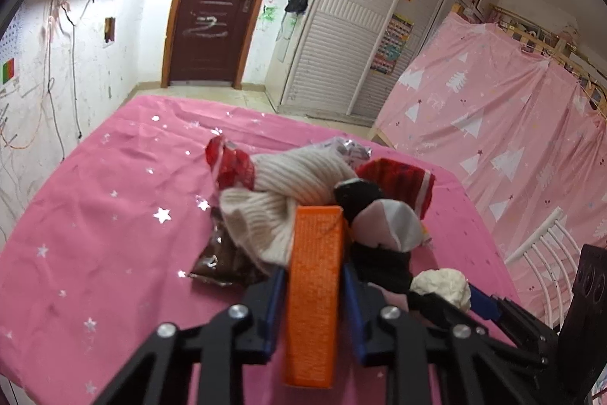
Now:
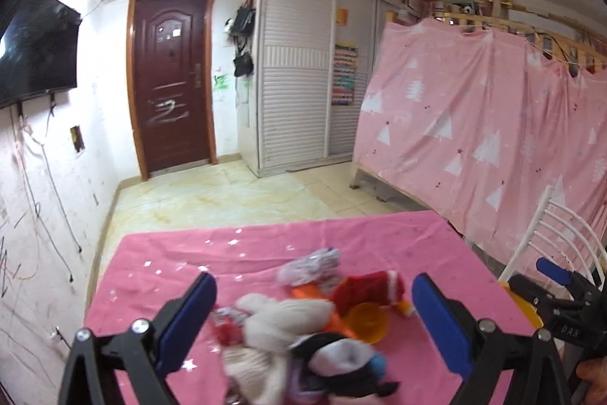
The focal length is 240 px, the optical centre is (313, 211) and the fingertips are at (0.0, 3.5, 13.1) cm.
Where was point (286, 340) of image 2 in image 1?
[313, 184]
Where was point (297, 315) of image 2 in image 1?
[330, 162]
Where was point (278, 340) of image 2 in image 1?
[303, 180]
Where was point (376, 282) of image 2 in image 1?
[410, 170]
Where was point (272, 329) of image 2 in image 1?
[299, 168]
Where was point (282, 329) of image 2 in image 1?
[311, 171]
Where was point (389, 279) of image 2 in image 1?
[423, 175]
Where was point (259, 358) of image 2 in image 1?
[271, 202]
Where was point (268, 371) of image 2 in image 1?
[280, 221]
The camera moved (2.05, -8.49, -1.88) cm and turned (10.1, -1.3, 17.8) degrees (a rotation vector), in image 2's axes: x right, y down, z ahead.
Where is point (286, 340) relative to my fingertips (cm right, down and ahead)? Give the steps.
Same point in image 1: (313, 184)
Lens distortion: too large to triangulate
Depth ≈ 15.4 cm
Right of the camera ≈ -2.0 cm
Down from the camera ≈ 9.3 cm
Offset = (right, down, depth) - fingertips = (-2.0, 9.3, 15.4) - (0.0, 3.5, 13.1) = (-2.0, 5.8, 2.3) cm
Between the fingers? no
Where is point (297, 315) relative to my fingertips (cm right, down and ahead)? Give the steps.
Same point in image 1: (330, 162)
Lens distortion: small
With the camera's turn undone = (330, 162) rotated by (-10.1, 1.3, -17.8) degrees = (326, 201)
Disparity in y = 201 - 315 = -114 px
Pixels from centre = 201 - 211 = -10 px
Depth = (focal length · move down - pixels from centre · move ahead) / disparity = (240 · (-8.49) - (-10) · (-1.88)) / (-114) = (-2037.6 - 18.8) / (-114) = -2056.4 / (-114) = 18.0 cm
Right of the camera ≈ -1.3 cm
Down from the camera ≈ 8.4 cm
Offset = (right, down, depth) - fingertips = (-1.3, 8.4, 18.0) - (0.0, 3.5, 13.1) = (-1.3, 4.9, 4.9) cm
Between the fingers? no
